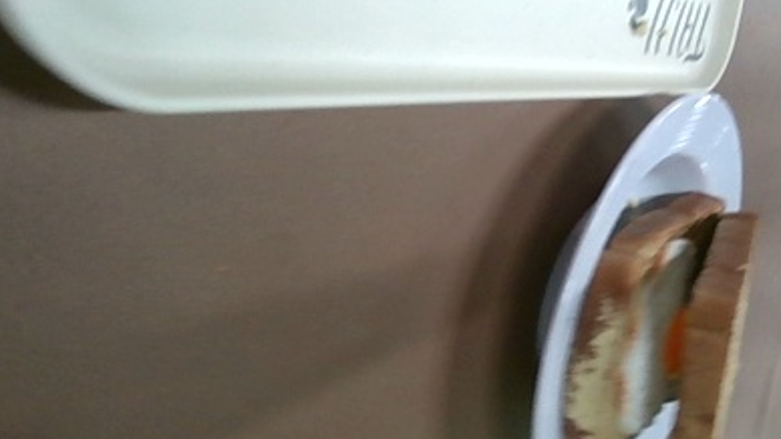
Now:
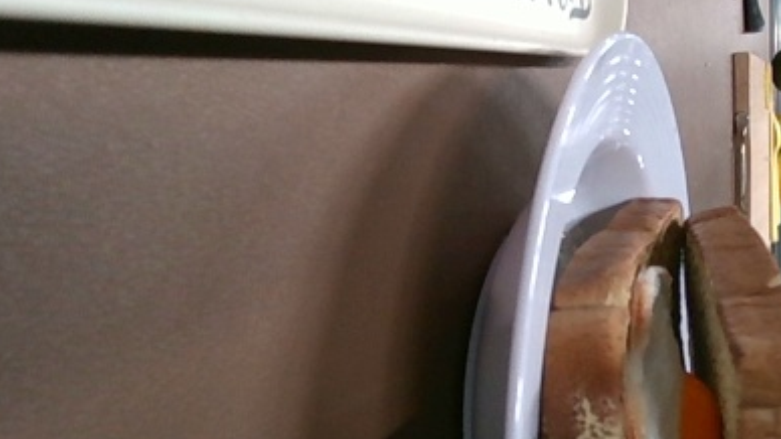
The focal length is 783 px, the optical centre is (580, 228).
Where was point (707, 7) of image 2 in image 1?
out of view
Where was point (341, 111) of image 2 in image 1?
[525, 124]
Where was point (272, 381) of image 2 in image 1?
[466, 247]
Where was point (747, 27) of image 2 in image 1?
out of view
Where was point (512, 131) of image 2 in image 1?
[620, 136]
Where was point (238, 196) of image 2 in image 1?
[473, 162]
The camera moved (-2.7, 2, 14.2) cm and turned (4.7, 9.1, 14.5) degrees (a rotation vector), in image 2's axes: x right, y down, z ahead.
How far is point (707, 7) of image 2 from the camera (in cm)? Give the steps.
In image 1: out of view, so can't triangulate
Estimated depth: about 62.2 cm
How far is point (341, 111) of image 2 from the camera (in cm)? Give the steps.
In image 1: (525, 124)
Lens distortion: small
With the camera's turn undone = (525, 124) rotated by (-4.7, -9.1, -14.5) degrees = (383, 220)
Parallax in y = 220 - 111 = 109 px
Pixels from centre = 220 - 228 = -8 px
Depth = (focal length * move down - pixels from centre * move ahead) / parallax = (783 * 2 - (-8) * 14.2) / 109 = (1566 - (-113.6)) / 109 = 1679.6 / 109 = 15.4 cm
